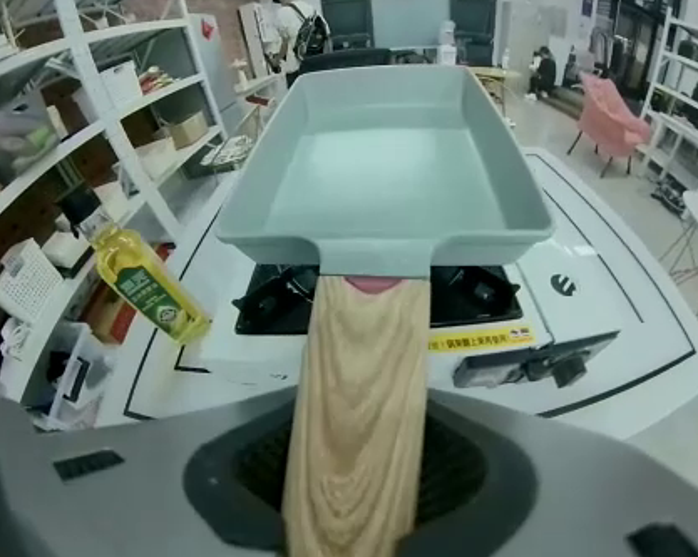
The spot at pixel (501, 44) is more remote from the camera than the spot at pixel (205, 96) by 1.32 m.
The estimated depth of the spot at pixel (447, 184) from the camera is 0.14 m.
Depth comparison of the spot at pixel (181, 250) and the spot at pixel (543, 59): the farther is the spot at pixel (543, 59).
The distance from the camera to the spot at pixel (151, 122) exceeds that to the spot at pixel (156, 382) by 1.44 m.
